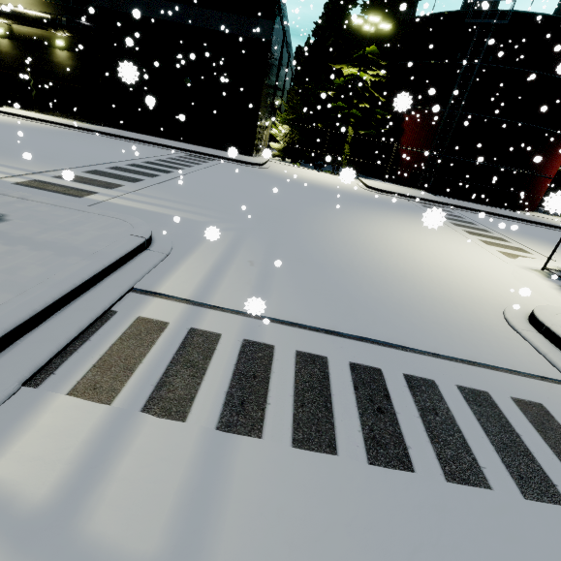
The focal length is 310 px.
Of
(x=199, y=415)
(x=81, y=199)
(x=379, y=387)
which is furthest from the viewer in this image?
(x=81, y=199)

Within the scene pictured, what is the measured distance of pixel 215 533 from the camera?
208cm

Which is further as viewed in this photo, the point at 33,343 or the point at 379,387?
the point at 379,387

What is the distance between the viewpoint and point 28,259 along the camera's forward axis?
4141 mm

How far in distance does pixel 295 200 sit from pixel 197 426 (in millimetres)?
11382

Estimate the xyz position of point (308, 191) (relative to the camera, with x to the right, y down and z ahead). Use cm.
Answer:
(140, -454, 1576)

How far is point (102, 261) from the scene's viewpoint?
4421 mm

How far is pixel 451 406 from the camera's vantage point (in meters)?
3.73

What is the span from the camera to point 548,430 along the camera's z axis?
3.71 metres

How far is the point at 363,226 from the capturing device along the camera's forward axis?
437 inches

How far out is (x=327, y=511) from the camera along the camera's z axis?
236cm

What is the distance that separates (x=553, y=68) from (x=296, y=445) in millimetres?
31041

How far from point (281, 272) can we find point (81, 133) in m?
20.8

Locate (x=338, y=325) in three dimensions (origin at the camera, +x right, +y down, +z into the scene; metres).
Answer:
(0.87, 0.67, 4.76)

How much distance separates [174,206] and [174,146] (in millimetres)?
13969

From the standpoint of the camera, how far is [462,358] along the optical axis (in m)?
4.66

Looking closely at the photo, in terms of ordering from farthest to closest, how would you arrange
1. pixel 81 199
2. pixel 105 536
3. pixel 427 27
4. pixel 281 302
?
pixel 427 27
pixel 81 199
pixel 281 302
pixel 105 536

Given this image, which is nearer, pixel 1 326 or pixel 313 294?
pixel 1 326

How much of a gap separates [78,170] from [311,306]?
33.4 ft

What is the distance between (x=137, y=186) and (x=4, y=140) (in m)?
7.98

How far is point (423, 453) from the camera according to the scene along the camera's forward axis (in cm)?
305

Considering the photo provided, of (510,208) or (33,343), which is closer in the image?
(33,343)

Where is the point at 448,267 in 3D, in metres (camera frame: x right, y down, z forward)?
(4.52, -0.35, 8.57)
